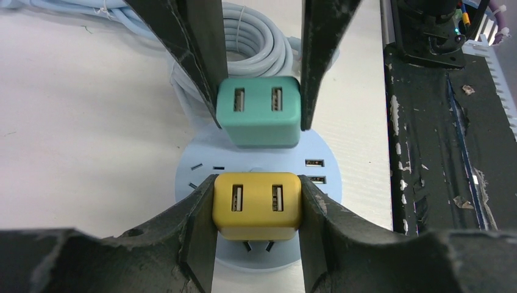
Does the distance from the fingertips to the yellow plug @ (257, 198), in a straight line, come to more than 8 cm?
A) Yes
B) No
B
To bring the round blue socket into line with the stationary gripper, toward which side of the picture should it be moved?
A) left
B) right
B
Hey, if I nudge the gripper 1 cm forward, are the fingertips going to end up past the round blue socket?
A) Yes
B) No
B
